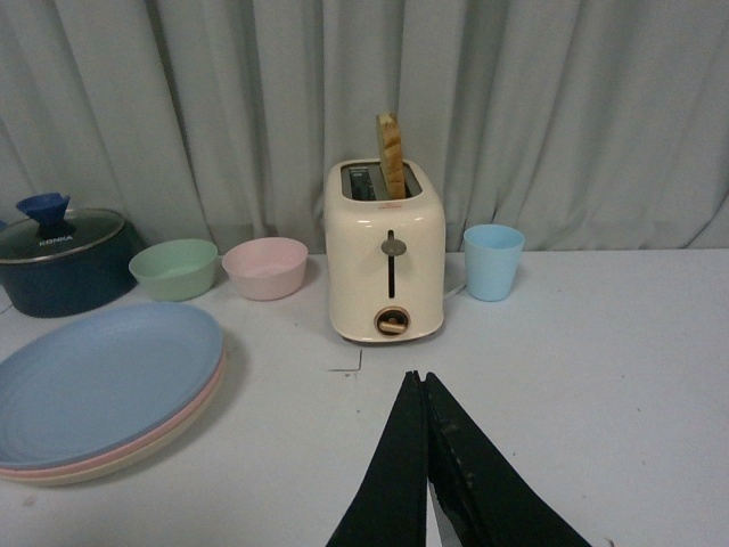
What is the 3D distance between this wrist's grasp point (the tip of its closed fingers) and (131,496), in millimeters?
370

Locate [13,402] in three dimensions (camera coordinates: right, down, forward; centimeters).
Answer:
(-34.4, 12.1, 43.9)

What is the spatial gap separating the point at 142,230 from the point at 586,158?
2.178 feet

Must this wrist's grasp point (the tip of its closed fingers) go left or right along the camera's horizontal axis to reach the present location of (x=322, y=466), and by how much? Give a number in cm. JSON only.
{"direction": "left", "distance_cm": 4.4}

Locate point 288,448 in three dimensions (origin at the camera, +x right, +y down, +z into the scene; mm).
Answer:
(-68, 150, 401)

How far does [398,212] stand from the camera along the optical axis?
0.46m

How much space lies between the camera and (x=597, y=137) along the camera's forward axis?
612mm

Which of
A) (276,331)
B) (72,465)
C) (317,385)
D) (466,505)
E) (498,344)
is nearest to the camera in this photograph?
(466,505)

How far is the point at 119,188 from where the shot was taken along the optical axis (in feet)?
2.17

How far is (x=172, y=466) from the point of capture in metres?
0.39

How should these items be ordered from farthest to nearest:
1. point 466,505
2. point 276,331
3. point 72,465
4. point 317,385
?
point 276,331 → point 317,385 → point 72,465 → point 466,505

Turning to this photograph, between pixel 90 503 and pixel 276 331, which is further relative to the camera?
pixel 276 331

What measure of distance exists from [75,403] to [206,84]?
1.350 ft

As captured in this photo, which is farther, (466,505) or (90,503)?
(90,503)

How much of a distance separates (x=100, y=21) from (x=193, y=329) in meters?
0.38

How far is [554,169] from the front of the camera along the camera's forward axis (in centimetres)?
63.2

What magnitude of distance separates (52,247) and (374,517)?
2.143ft

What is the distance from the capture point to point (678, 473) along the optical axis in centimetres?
37.3

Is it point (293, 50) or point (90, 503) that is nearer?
point (90, 503)

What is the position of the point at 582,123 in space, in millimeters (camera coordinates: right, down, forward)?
(289, -206, 598)

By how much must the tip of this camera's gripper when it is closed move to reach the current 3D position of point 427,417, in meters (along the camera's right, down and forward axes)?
(0.003, 0.003, -0.019)

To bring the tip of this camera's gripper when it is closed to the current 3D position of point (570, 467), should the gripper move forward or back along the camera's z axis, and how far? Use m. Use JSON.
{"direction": "forward", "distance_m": 0.280}

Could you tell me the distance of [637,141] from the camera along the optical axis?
61.2cm

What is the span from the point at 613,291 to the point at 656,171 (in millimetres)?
183

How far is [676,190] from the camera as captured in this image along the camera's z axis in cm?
65.1

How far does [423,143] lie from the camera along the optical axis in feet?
1.99

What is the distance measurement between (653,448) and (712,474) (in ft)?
0.14
